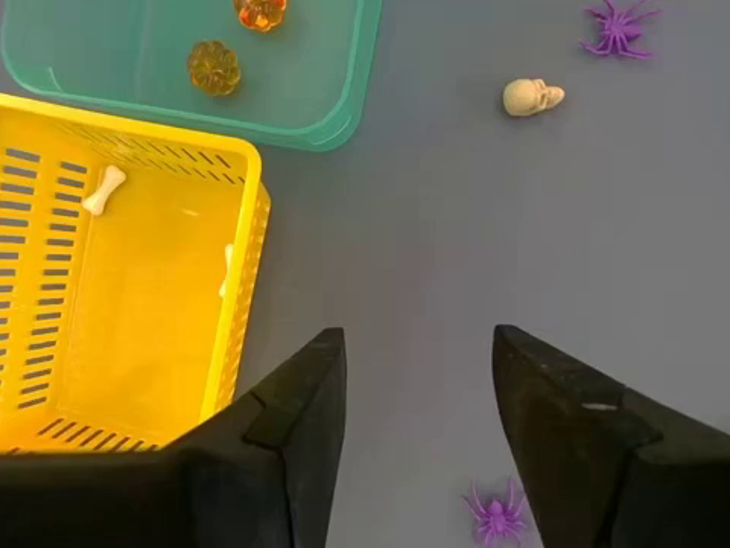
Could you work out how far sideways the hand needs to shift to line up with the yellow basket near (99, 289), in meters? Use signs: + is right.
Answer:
-0.142
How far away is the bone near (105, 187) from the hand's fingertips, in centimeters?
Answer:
19.1
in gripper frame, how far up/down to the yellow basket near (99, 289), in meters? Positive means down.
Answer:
0.037
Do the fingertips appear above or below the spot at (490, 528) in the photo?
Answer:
above
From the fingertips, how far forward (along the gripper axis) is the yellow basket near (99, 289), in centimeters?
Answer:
12.6
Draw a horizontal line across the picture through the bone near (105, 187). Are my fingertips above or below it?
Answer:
below
